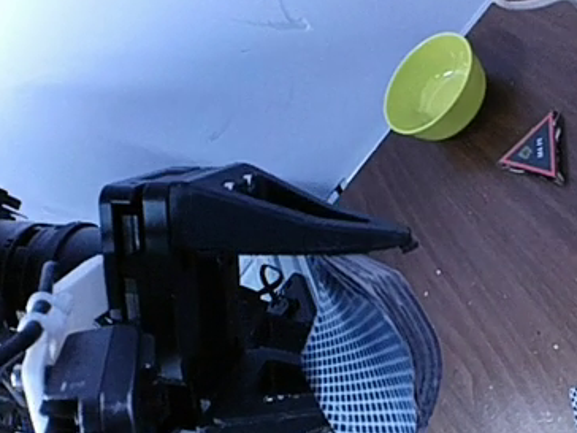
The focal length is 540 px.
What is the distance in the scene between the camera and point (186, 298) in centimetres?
18.1

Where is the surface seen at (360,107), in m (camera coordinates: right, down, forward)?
(0.089, -0.136, 0.656)

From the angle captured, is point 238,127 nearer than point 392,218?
No

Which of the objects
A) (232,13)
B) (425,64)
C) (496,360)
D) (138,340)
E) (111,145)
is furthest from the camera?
(111,145)

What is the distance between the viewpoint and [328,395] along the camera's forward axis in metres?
0.180

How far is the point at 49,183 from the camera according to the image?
650 mm

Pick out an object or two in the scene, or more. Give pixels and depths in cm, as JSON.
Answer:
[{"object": "small triangle", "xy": [534, 146], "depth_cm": 40.6}, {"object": "green bowl", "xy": [433, 86], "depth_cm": 53.0}]

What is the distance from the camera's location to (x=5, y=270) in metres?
0.197

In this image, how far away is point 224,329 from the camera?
0.220 meters

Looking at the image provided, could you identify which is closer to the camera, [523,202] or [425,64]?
[523,202]

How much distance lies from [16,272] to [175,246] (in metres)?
0.081

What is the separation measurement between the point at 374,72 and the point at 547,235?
1.080ft

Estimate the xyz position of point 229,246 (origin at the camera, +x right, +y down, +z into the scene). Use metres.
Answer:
(-0.019, 0.009, 0.168)

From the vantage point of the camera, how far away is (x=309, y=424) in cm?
18.5

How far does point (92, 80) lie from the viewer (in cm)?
58.3

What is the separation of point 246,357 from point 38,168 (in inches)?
20.28

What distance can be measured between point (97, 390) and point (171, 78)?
536 millimetres

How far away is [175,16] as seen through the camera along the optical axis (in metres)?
0.556
